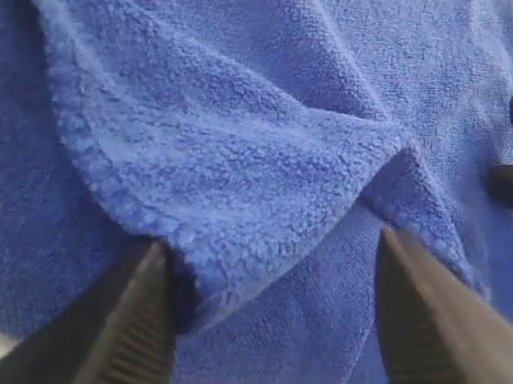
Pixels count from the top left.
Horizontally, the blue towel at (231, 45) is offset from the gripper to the left.
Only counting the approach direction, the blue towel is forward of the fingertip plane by 7.0 cm.
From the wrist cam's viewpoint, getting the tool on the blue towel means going up.
